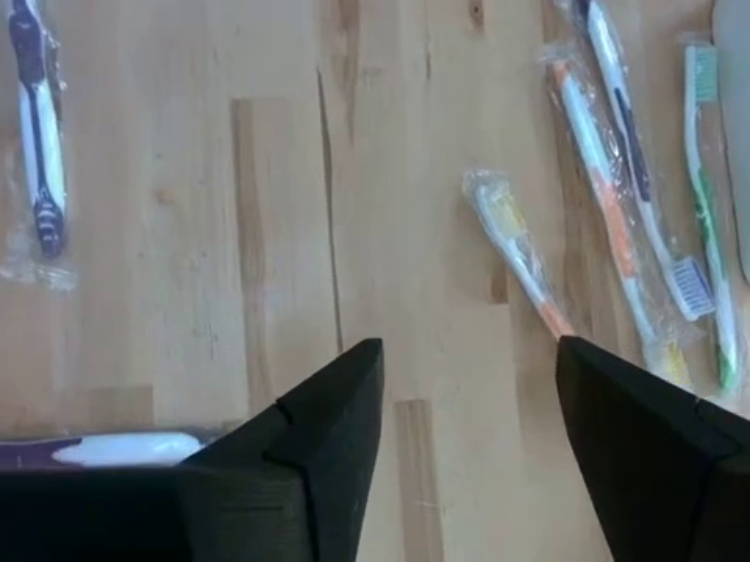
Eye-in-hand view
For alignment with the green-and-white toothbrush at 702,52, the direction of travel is right.
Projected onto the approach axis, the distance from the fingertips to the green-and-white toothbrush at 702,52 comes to 19.7 cm.
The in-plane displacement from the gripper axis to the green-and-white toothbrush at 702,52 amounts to 13.2 cm right and 7.3 cm up.
